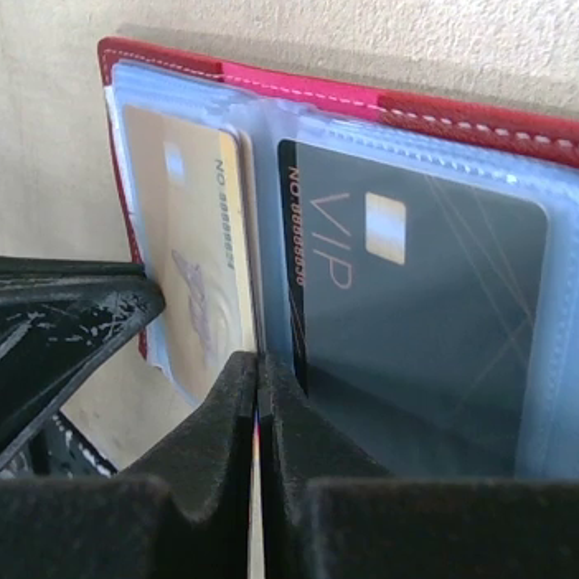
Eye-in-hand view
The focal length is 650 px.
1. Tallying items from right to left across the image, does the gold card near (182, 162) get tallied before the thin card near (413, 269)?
no
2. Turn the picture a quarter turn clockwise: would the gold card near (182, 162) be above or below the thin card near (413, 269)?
above
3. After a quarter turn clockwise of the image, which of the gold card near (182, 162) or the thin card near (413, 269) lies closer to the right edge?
the gold card
